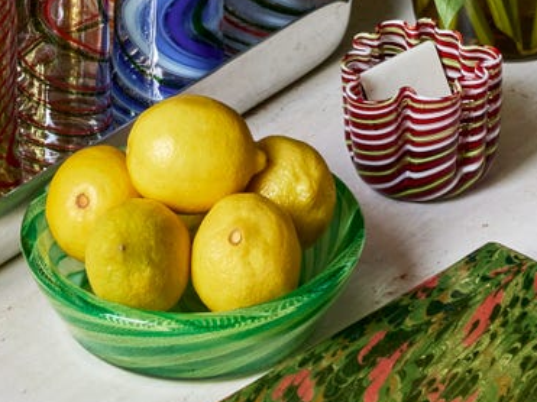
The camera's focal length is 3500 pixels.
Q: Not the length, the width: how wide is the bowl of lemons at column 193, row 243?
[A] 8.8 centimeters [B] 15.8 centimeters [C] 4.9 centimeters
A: B
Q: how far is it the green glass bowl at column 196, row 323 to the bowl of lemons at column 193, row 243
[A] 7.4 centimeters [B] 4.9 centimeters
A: B
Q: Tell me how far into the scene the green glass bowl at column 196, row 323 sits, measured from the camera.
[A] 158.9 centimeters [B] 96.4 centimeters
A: A
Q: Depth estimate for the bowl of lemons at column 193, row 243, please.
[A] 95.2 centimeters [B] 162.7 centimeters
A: B
